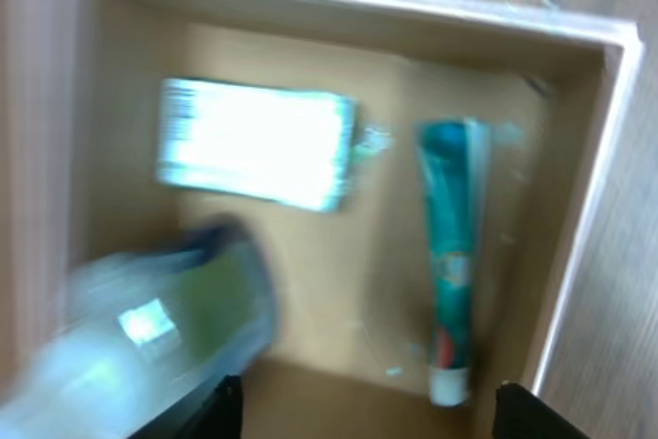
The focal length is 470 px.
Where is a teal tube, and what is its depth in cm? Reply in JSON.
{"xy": [451, 249], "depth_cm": 23.2}
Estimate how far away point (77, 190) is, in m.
0.18
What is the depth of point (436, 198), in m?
0.23
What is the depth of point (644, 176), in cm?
22.2
